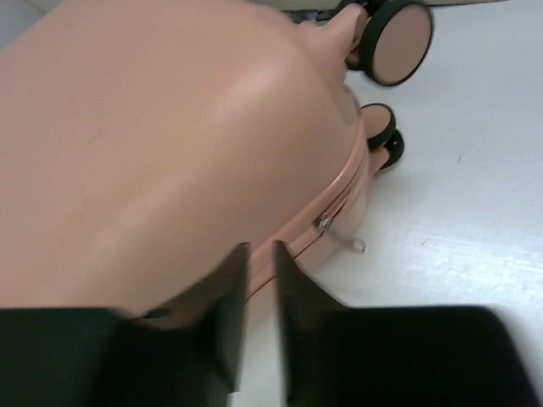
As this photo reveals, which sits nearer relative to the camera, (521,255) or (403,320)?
(403,320)

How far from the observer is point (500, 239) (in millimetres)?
296

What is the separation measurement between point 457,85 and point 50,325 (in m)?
0.43

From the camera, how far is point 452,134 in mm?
350

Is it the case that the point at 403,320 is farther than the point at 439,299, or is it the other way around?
the point at 439,299

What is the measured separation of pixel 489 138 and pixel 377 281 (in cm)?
18.4

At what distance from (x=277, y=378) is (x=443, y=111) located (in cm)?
32.9

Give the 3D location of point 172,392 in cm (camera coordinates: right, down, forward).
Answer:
(-1.5, 2.9, 5.1)

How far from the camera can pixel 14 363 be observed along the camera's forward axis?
31 millimetres

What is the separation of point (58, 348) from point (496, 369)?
0.04 metres

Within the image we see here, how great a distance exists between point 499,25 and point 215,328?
477 millimetres

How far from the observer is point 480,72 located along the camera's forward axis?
0.37m

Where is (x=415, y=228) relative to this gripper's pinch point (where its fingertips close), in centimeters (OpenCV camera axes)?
(14.4, 0.3, 17.8)

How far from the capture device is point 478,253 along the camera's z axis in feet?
0.98

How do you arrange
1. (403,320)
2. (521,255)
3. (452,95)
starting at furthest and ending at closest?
(452,95) > (521,255) > (403,320)

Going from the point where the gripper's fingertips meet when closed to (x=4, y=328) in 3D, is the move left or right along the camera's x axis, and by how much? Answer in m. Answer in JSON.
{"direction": "left", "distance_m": 0.021}

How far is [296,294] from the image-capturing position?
8.8 cm

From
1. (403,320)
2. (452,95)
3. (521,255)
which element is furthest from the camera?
(452,95)

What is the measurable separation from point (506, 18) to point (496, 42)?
3.8 centimetres

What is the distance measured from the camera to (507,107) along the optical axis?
1.120ft

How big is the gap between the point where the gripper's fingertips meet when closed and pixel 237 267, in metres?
0.04

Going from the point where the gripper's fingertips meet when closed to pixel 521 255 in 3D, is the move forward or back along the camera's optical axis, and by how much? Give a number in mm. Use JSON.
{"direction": "forward", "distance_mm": 136}

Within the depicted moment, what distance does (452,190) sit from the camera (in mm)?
327

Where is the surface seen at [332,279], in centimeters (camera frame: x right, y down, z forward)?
(5.9, 7.4, 33.8)

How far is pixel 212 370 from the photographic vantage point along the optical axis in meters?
0.07

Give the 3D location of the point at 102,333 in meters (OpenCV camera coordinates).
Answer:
(-0.017, 0.013, 0.033)
